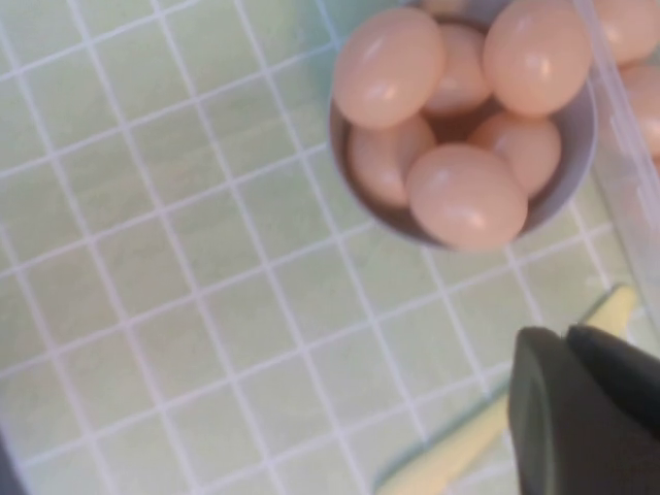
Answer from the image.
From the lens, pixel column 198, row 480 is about 32.4 cm away.
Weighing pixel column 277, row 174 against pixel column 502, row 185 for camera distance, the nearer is pixel column 502, row 185.
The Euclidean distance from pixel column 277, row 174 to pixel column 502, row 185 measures 12.0 cm.
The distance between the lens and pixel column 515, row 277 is 32.5 cm.
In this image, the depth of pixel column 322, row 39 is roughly 32.6 cm.
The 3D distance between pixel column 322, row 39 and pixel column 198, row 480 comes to 23.8 cm.
